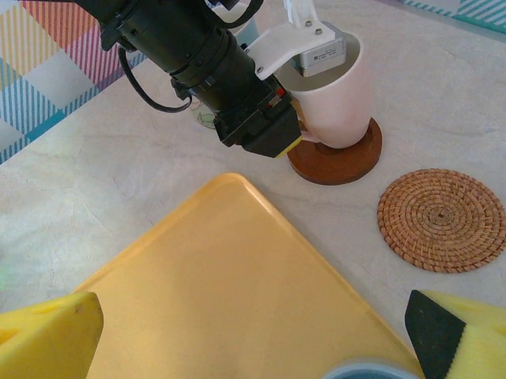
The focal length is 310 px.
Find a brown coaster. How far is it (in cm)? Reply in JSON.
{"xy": [320, 163], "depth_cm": 35.4}
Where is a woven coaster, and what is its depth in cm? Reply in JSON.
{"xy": [441, 220], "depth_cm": 28.9}
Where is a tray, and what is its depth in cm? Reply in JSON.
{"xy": [222, 294], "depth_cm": 31.9}
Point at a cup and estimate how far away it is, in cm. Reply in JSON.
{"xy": [333, 100], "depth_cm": 27.6}
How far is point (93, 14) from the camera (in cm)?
18.3
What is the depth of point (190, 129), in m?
0.464
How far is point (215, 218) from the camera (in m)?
0.368
